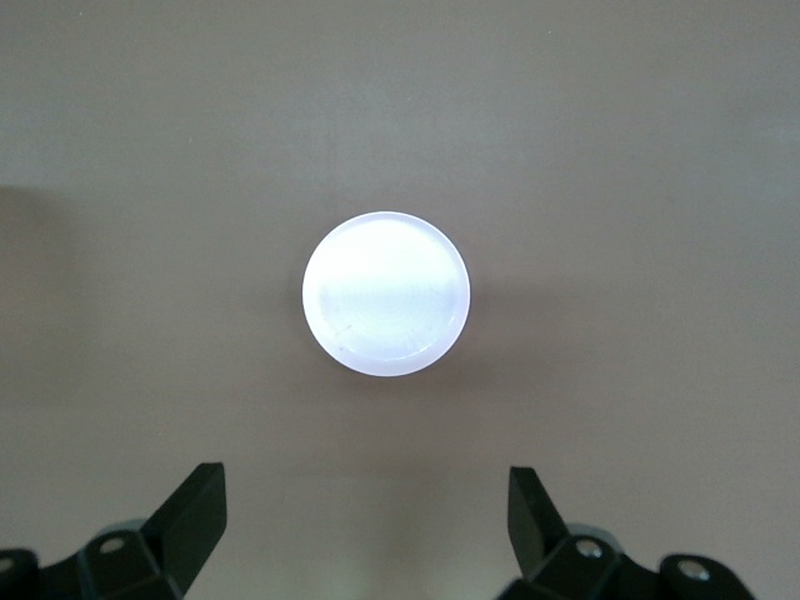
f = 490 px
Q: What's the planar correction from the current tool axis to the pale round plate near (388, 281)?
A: left by 0.2 centimeters, up by 3.7 centimeters
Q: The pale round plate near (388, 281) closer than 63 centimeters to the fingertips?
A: yes
